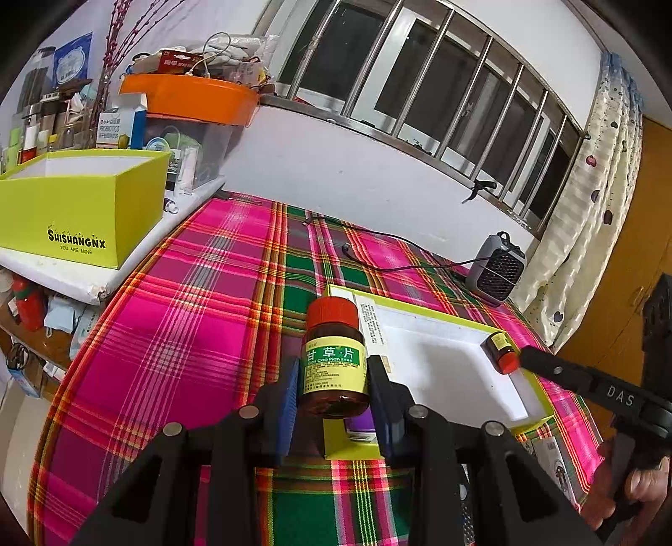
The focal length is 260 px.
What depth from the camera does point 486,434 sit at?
0.061 meters

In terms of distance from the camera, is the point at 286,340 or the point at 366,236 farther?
the point at 366,236

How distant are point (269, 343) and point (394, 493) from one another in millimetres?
152

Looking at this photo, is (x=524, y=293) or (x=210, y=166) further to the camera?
(x=524, y=293)

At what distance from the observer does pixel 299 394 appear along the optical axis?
103 millimetres

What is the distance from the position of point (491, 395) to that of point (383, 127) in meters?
0.684

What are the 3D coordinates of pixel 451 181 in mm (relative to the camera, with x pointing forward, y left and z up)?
(628, -338, 324)

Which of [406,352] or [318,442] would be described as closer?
[318,442]

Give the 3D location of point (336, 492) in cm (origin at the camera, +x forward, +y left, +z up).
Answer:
(12.5, -0.2, -12.2)

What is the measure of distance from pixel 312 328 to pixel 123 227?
0.738 ft

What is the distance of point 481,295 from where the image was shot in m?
0.484

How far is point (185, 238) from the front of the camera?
0.276 m

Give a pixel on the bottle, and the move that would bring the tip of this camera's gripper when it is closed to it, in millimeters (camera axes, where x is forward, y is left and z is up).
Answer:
(335, 357), offset (-25, -1, 9)

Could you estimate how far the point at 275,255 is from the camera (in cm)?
32.1

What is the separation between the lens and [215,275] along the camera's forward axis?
9.62 inches

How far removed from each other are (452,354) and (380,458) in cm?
17.3

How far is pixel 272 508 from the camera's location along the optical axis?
10.5 centimetres

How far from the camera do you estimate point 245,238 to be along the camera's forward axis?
0.328 metres
